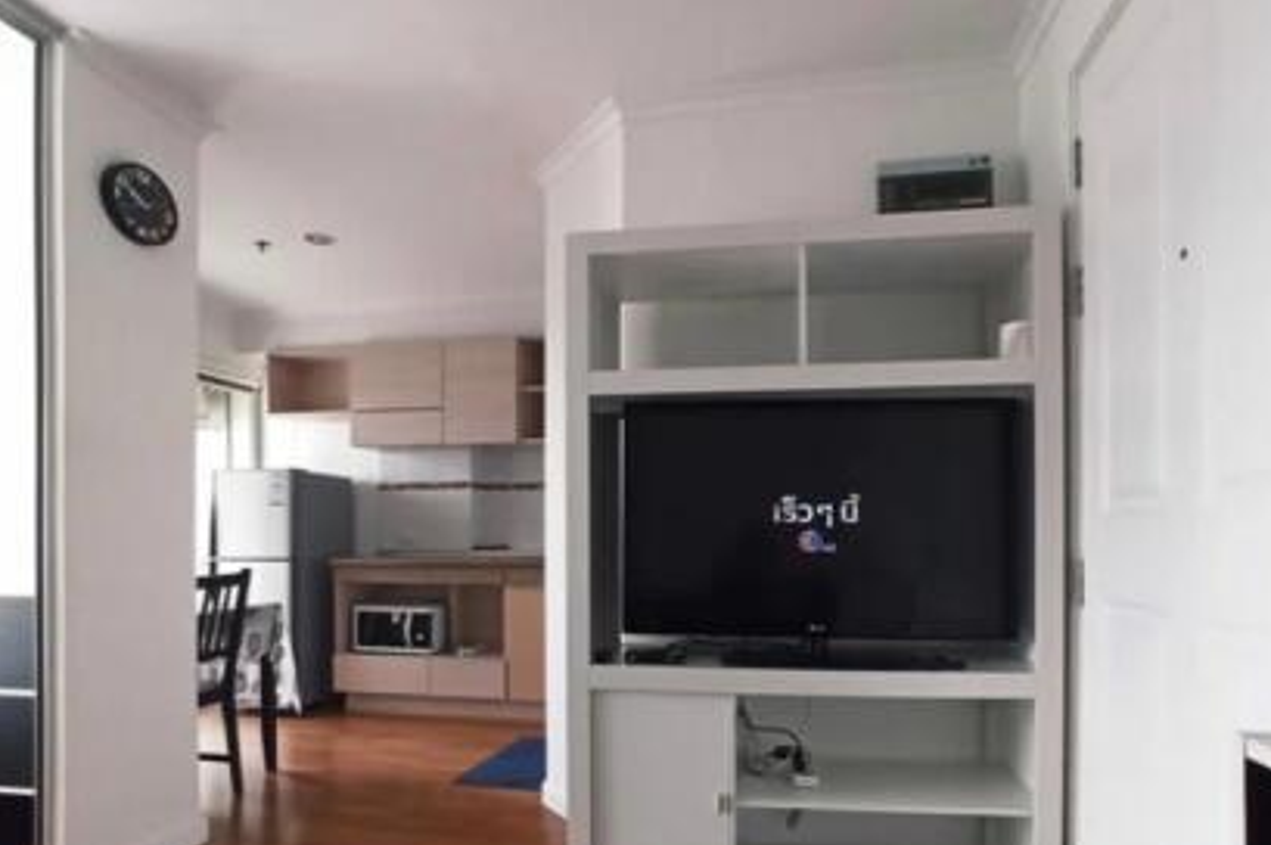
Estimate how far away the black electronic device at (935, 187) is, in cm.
224.8
